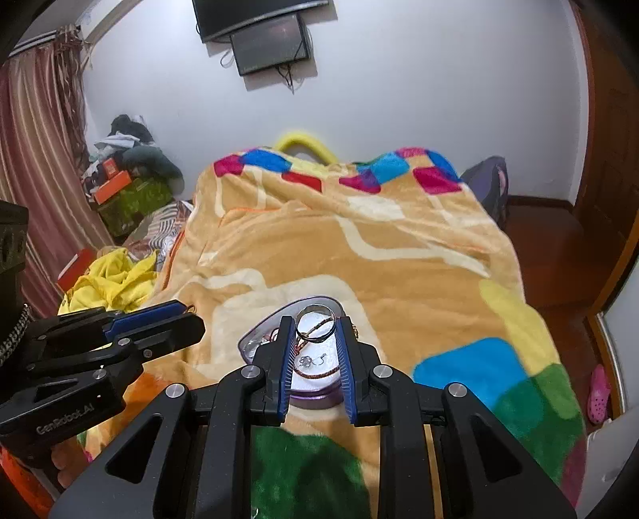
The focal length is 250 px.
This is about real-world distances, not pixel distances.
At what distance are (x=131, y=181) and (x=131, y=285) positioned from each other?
118.3 centimetres

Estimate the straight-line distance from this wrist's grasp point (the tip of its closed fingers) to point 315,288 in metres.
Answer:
0.144

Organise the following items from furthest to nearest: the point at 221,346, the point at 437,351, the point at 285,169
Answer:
the point at 285,169, the point at 221,346, the point at 437,351

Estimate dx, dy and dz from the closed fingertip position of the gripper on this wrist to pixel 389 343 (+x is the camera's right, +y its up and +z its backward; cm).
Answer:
(6.8, -3.4, -7.5)

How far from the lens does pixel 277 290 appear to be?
0.285m

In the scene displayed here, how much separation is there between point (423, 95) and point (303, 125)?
69.8 centimetres

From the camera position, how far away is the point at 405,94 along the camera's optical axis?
101.2cm

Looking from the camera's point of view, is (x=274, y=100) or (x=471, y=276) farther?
(x=274, y=100)

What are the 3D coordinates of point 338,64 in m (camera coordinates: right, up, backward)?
(0.139, 1.038, -0.968)

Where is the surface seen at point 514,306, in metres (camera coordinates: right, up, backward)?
(0.218, -0.045, -0.195)

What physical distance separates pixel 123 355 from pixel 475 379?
23.4cm

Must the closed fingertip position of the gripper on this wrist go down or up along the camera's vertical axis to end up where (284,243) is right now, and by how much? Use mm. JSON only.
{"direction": "up", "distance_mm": 64}

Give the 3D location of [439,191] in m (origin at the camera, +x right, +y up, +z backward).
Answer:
(0.312, 0.178, -0.528)

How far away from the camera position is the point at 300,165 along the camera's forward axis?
2.326ft

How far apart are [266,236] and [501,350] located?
0.313 meters

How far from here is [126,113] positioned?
1205 mm

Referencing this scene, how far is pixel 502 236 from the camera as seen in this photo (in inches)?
15.04

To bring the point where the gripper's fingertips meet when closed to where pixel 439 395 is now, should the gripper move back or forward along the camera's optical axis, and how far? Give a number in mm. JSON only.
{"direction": "back", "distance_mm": 65}

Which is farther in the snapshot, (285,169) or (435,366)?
(285,169)

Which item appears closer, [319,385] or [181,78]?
[319,385]

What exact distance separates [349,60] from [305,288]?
1285mm

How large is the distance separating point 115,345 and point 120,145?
1.805 metres

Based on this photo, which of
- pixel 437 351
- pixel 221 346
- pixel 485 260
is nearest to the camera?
pixel 437 351

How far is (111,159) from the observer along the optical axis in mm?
1047

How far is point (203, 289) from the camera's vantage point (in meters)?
0.304

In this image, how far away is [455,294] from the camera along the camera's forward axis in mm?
223

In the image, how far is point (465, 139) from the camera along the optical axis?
3.573ft
